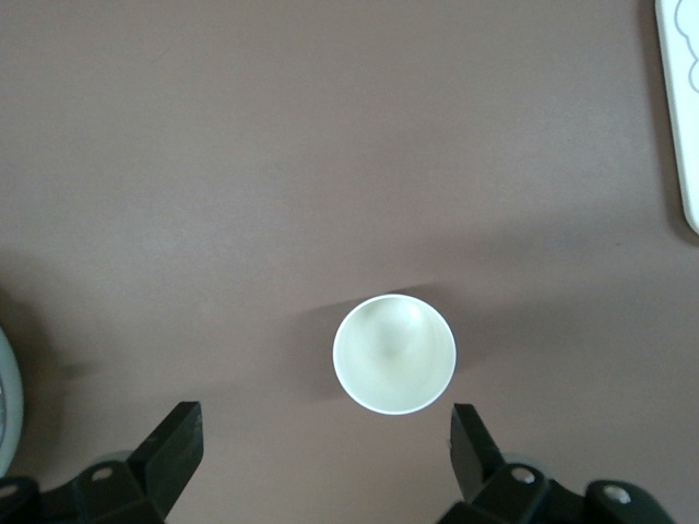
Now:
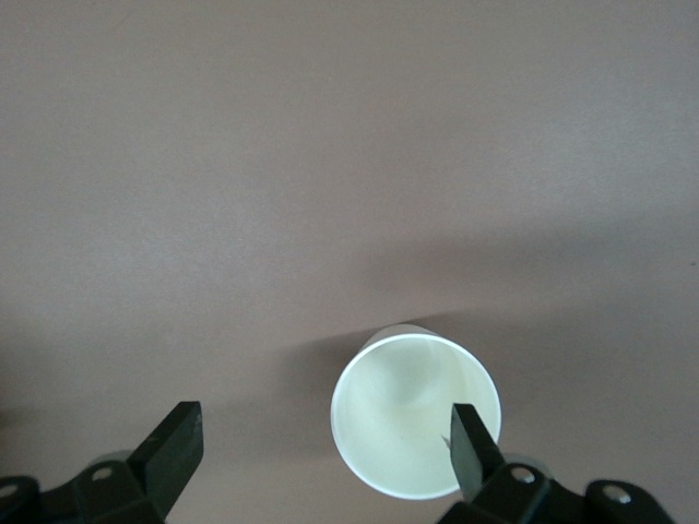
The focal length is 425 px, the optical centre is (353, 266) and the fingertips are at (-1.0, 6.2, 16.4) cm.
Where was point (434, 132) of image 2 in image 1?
[413, 140]
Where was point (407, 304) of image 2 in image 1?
[393, 277]
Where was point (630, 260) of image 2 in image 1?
[569, 242]
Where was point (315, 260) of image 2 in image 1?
[319, 243]
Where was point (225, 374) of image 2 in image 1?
[249, 335]
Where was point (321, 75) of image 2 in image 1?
[324, 94]
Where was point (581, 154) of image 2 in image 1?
[530, 158]
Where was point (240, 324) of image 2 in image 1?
[261, 294]
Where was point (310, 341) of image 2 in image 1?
[316, 307]
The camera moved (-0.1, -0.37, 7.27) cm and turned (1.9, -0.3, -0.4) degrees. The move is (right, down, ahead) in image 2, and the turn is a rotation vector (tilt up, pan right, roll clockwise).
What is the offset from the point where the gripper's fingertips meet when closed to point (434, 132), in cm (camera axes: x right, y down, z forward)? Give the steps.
In image 1: (413, 140)
Lens distortion: small
Without the rotation = (413, 140) rotated by (-1.9, 0.3, 0.4) degrees = (416, 156)
Shift in y = 156 - 132 = 24 px
Pixels from centre = 156 - 266 = -110 px
Depth = (focal length * move down - pixels from centre * move ahead) / shift = (425 * (-0.37) - (-110) * 7.27) / 24 = (-157.25 - (-799.7)) / 24 = 642.45 / 24 = 26.8 cm
Right of the camera = (x - centre x) * depth / focal length = (434 - 353) * 26.8 / 425 = 5.1 cm
Down from the camera = (y - centre y) * depth / focal length = (132 - 266) * 26.8 / 425 = -8.4 cm
Offset = (right, down, depth) - fingertips = (5.1, -8.4, 26.8) - (-1.0, 6.2, 16.4) = (6.1, -14.6, 10.4) cm
Between the fingers? no
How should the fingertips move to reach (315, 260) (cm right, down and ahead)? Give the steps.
In image 1: (319, 243)
Lens distortion: small
Without the rotation = (319, 243) rotated by (-1.9, 0.3, 0.4) degrees = (321, 257)
Shift in x = 321 - 315 = 6 px, too small to triangulate
Estimated depth ≈ 27.4 cm
Right of the camera = (x - centre x) * depth / focal length = (315 - 353) * 27.4 / 425 = -2.4 cm
Down from the camera = (y - centre y) * depth / focal length = (260 - 266) * 27.4 / 425 = -0.4 cm
Offset = (right, down, depth) - fingertips = (-2.4, -0.4, 27.4) - (-1.0, 6.2, 16.4) = (-1.4, -6.6, 11.0) cm
Between the fingers? no
